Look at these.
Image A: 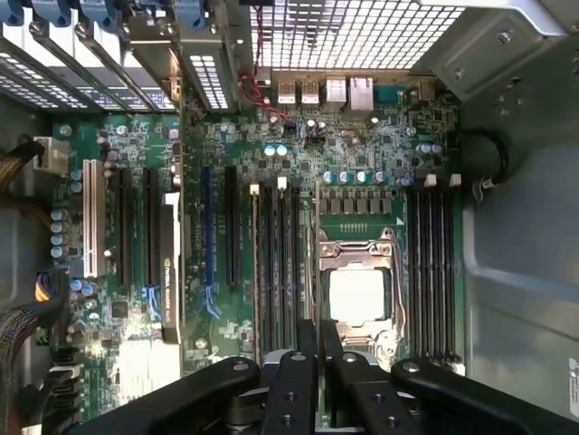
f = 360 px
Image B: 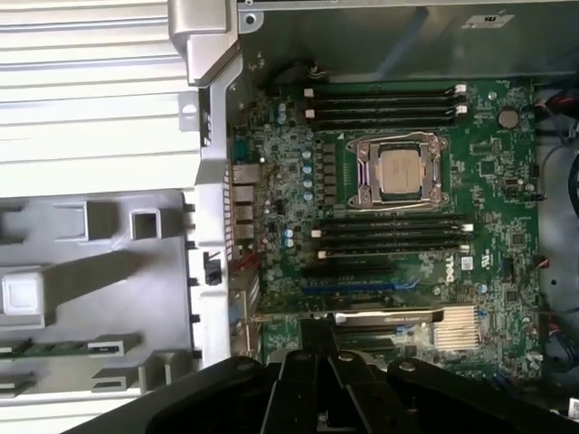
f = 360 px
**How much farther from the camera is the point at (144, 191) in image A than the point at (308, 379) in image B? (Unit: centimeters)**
17.2

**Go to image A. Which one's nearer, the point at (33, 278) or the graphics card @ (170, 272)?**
graphics card @ (170, 272)

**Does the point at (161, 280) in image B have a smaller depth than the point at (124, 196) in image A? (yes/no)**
no

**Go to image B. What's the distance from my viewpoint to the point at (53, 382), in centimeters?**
37.1

